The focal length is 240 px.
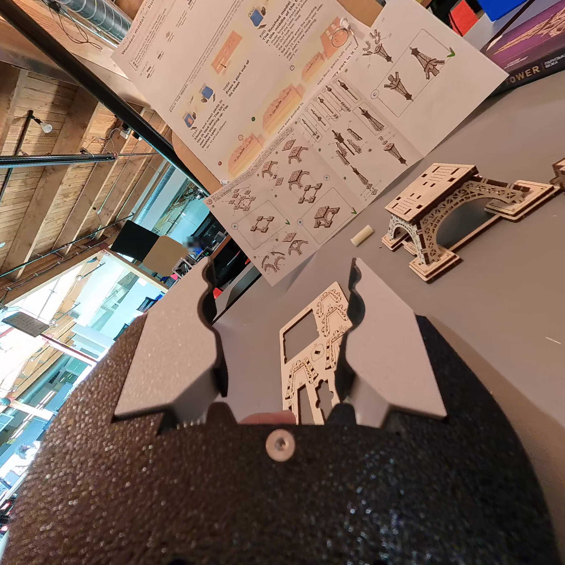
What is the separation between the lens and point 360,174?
0.308 metres

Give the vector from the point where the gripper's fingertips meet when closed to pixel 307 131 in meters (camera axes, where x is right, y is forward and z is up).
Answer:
(0.035, 0.177, 0.195)

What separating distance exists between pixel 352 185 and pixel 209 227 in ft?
7.710

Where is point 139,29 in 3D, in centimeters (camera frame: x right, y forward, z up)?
(-26.7, 44.2, 47.2)

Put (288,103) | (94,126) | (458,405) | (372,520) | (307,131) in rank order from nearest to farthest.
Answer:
(372,520), (458,405), (307,131), (288,103), (94,126)

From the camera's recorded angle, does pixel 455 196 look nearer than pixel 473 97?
Yes

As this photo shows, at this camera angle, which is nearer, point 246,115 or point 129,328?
point 129,328

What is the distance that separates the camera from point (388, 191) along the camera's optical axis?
0.968 ft

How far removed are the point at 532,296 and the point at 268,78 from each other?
1.389 ft

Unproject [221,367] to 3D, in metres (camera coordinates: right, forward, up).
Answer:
(-0.019, 0.074, -0.026)

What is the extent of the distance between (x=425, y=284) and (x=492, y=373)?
0.233 ft

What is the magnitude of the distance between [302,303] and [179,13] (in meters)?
0.534

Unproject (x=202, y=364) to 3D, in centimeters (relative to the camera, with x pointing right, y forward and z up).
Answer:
(-2.4, 7.1, -2.5)

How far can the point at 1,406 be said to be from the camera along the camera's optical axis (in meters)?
4.554

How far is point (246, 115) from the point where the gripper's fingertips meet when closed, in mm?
341

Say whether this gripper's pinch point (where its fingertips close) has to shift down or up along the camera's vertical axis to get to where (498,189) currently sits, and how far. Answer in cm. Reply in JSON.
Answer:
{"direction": "up", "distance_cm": 4.3}

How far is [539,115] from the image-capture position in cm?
18.2

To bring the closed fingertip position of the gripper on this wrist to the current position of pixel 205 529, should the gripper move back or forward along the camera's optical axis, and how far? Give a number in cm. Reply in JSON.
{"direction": "back", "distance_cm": 11.3}

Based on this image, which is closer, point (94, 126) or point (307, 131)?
point (307, 131)

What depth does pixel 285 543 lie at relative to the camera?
3.8 centimetres

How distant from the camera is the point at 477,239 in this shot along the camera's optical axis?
0.157m

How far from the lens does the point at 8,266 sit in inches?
180.62

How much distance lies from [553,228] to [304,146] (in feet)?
0.941

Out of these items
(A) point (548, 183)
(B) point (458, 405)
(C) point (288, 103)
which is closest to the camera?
(B) point (458, 405)

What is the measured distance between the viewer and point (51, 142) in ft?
11.968

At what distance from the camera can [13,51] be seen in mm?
1859

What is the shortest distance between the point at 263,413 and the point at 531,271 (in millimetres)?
190
